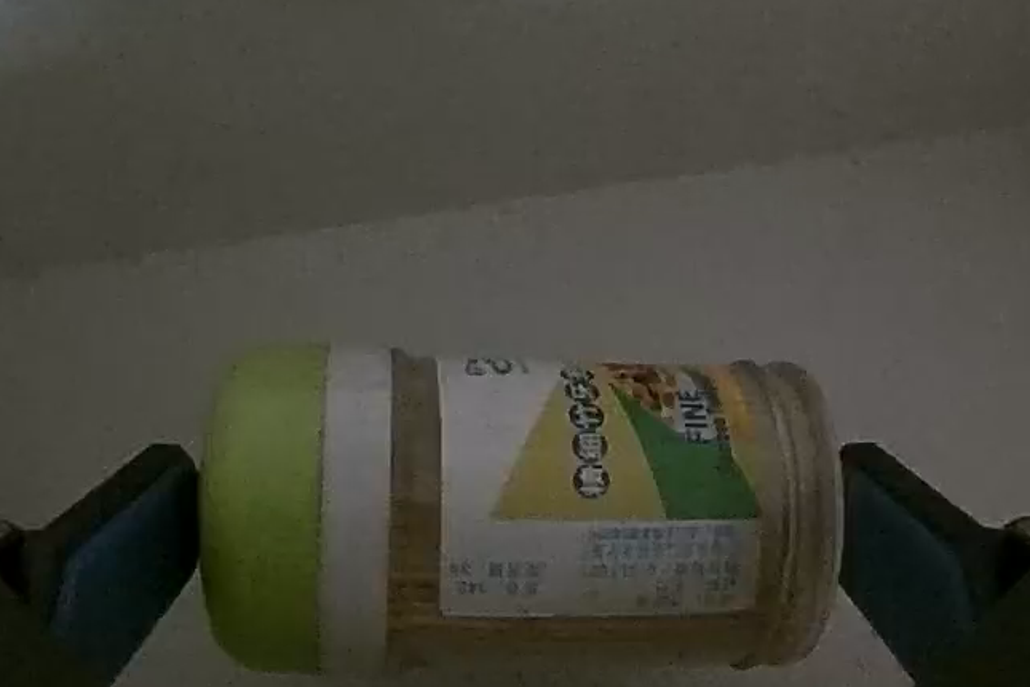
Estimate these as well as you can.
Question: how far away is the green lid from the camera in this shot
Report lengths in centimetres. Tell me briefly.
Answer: Around 12 cm.

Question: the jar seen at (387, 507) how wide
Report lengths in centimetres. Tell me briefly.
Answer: Just about 3 cm.

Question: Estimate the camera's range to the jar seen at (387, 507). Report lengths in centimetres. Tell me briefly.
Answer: Approximately 11 cm.

